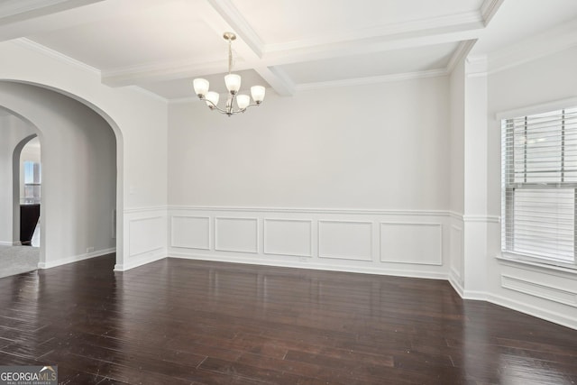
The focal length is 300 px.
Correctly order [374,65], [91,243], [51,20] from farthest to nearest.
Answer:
[91,243]
[374,65]
[51,20]

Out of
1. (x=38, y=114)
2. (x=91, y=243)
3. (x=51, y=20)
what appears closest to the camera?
(x=51, y=20)

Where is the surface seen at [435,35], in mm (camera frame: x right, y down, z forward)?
(1466, -1560, 2979)

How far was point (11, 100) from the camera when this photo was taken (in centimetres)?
436

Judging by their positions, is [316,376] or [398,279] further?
[398,279]

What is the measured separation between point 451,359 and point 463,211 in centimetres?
183

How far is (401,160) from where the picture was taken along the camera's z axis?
4.34m

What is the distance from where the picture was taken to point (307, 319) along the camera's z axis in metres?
2.92

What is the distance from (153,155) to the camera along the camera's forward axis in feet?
17.4

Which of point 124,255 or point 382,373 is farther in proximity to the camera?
point 124,255

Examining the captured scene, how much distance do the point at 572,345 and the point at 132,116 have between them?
19.5 feet

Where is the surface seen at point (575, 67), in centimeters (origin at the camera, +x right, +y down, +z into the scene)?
(263, -115, 274)

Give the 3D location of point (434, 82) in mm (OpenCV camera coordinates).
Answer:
(2041, -1542, 4199)

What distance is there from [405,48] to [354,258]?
2900 mm

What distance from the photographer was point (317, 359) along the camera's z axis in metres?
2.23

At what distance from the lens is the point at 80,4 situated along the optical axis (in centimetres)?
250

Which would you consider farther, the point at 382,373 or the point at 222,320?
the point at 222,320

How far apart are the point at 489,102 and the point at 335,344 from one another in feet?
10.1

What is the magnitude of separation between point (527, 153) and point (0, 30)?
540cm

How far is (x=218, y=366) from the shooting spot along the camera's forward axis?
2141mm

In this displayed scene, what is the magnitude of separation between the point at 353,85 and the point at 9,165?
757cm

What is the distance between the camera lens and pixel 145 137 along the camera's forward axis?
5.12 metres

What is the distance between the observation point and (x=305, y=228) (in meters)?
4.81
